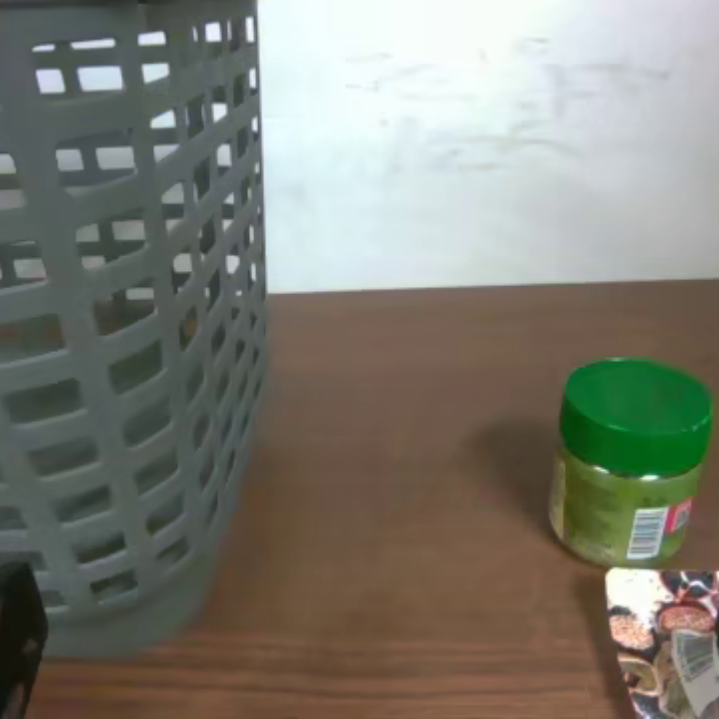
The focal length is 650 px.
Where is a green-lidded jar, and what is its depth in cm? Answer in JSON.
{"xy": [636, 420], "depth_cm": 27.6}
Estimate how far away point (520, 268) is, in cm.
61.3
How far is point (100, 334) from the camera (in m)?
0.20
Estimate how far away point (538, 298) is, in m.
0.59
